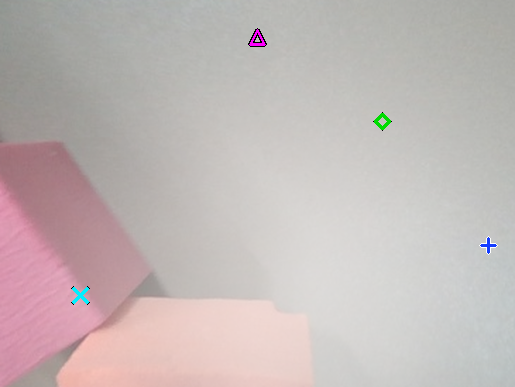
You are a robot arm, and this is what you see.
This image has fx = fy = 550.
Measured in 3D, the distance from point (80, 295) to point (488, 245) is 0.142 m.
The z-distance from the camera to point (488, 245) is 0.199 m.
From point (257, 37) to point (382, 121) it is 0.053 m.
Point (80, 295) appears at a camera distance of 0.149 m.
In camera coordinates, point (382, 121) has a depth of 0.197 m.
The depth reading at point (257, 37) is 0.196 m.
